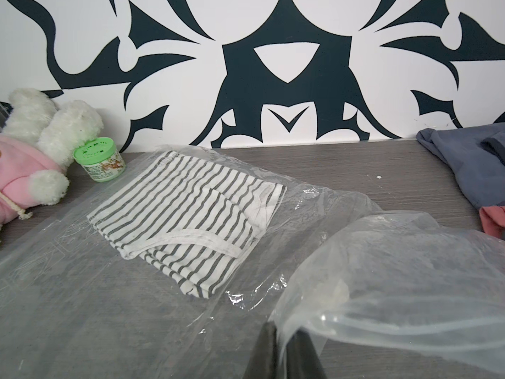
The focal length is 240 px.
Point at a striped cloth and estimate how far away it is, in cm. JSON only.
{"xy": [188, 217], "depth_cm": 37.5}
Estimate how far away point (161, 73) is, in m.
0.44
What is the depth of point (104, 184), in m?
0.44
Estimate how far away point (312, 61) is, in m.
0.44
